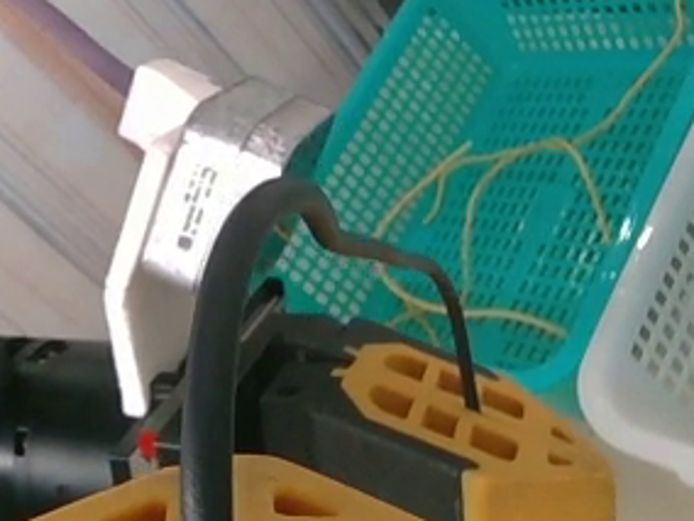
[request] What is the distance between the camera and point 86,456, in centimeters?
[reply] around 23.2 cm
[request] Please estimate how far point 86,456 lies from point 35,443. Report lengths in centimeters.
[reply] around 1.5 cm
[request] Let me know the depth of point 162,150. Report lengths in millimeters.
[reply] around 201 mm
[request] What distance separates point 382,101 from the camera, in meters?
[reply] around 0.732 m
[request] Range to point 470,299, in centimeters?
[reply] around 68.3 cm
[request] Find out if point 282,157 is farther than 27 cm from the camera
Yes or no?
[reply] no
